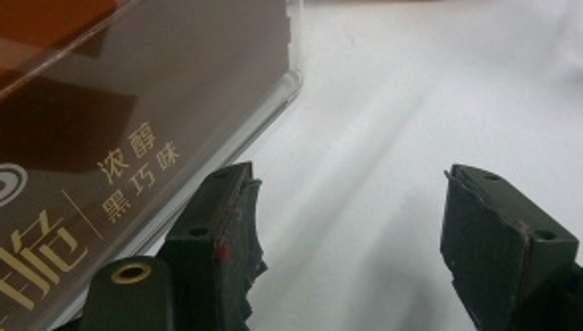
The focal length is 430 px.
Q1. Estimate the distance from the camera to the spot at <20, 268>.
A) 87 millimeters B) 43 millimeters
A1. A

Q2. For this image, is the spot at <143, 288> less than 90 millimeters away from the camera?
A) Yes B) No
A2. A

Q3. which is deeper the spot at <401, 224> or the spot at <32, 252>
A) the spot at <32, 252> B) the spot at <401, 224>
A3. B

